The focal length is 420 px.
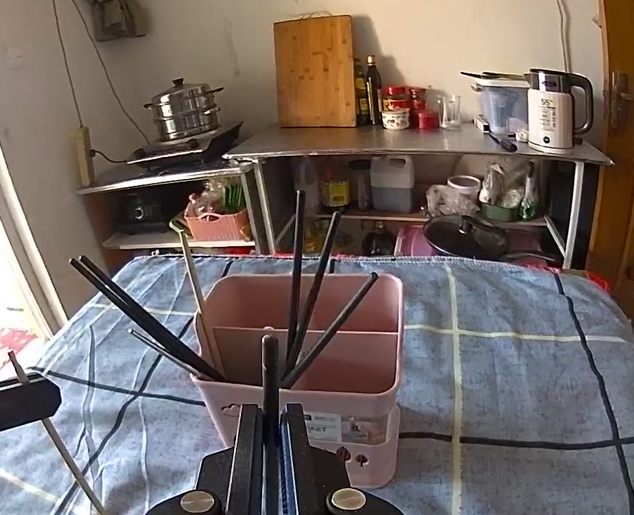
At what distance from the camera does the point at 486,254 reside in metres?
1.263

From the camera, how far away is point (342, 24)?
1.402 metres

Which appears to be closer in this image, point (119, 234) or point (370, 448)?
point (370, 448)

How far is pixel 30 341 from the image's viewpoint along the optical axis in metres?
1.708

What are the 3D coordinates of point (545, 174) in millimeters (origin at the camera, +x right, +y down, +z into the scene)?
(870, -335, 1417)

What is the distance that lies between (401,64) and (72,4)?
1.319m

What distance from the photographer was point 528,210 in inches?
56.57

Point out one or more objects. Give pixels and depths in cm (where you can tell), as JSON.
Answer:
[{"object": "pink divided utensil basket", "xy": [337, 400], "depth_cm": 26.0}, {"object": "black chopstick", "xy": [269, 387]}]

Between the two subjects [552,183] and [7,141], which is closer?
[7,141]

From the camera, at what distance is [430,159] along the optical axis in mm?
1579

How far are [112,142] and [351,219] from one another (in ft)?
3.431

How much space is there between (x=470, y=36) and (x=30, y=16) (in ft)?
5.247

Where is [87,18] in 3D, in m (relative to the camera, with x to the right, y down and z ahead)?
(-0.898, -1.040, 1.362)

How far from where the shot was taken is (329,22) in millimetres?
1410

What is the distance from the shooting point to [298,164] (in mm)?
1589

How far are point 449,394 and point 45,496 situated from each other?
402 mm

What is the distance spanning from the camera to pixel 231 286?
0.340 metres

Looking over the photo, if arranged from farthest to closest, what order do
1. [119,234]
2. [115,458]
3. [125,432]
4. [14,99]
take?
1. [119,234]
2. [14,99]
3. [125,432]
4. [115,458]
